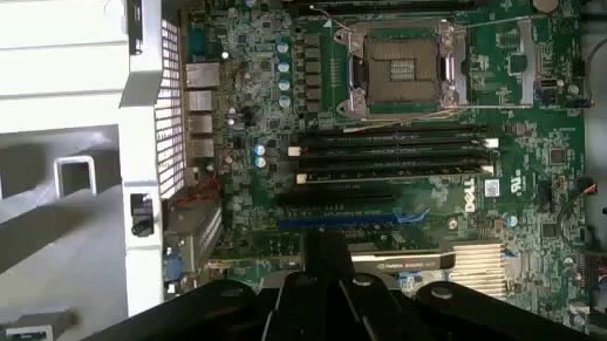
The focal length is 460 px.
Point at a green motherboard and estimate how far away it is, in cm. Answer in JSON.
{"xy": [400, 94], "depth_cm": 35.7}
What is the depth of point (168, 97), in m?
0.252
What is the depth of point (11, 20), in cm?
37.4
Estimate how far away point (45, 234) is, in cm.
36.0
